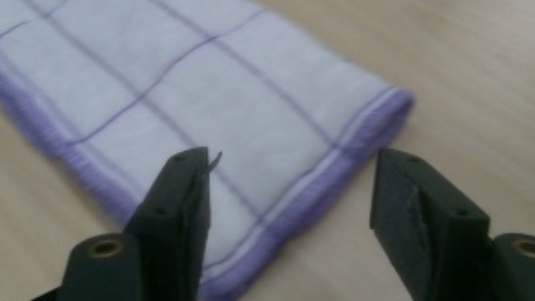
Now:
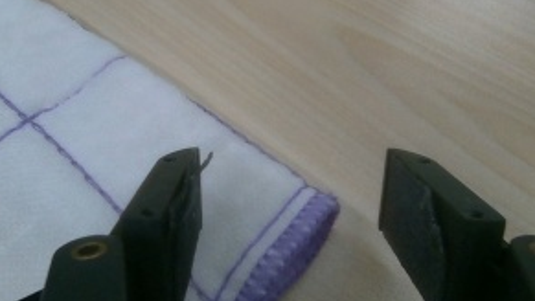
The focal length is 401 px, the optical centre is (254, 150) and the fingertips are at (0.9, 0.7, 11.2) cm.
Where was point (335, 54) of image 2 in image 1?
[408, 23]
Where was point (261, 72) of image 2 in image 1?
[355, 32]
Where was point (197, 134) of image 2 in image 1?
[317, 55]
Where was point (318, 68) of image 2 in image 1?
[396, 31]
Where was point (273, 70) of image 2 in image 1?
[363, 31]
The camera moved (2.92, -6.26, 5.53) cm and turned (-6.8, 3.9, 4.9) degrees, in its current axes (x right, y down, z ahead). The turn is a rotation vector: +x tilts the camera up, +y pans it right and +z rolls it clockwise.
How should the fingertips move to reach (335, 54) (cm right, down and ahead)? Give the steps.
Same point in image 1: (408, 23)
Lens distortion: small
Without the rotation = (408, 23) rotated by (6.8, -3.9, -4.9) degrees = (370, -40)
Parallax in y = -40 - 54 = -94 px
Pixels from centre = -40 - 150 = -190 px
Depth = (focal length × move down - pixels from centre × move ahead) / parallax = (401 × (-6.26) - (-190) × 5.53) / (-94) = (-2510.26 - (-1050.7)) / (-94) = -1459.56 / (-94) = 15.5 cm
Right of the camera = (x - centre x) × depth / focal length = (335 - 254) × 15.5 / 401 = 3.1 cm
Down from the camera = (y - centre y) × depth / focal length = (54 - 150) × 15.5 / 401 = -3.7 cm
Offset = (right, down, depth) - fingertips = (3.1, -3.7, 15.5) - (0.9, 0.7, 11.2) = (2.2, -4.4, 4.3) cm
Between the fingers? no
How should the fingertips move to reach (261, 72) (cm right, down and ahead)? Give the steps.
Same point in image 1: (355, 32)
Lens distortion: small
Without the rotation = (355, 32) rotated by (6.8, -3.9, -4.9) degrees = (317, -27)
Parallax in y = -27 - 72 = -99 px
Pixels from centre = -27 - 150 = -177 px
Depth = (focal length × move down - pixels from centre × move ahead) / parallax = (401 × (-6.26) - (-177) × 5.53) / (-99) = (-2510.26 - (-978.81)) / (-99) = -1531.45 / (-99) = 15.5 cm
Right of the camera = (x - centre x) × depth / focal length = (261 - 254) × 15.5 / 401 = 0.3 cm
Down from the camera = (y - centre y) × depth / focal length = (72 - 150) × 15.5 / 401 = -3.0 cm
Offset = (right, down, depth) - fingertips = (0.3, -3.0, 15.5) - (0.9, 0.7, 11.2) = (-0.6, -3.7, 4.3) cm
Between the fingers? no
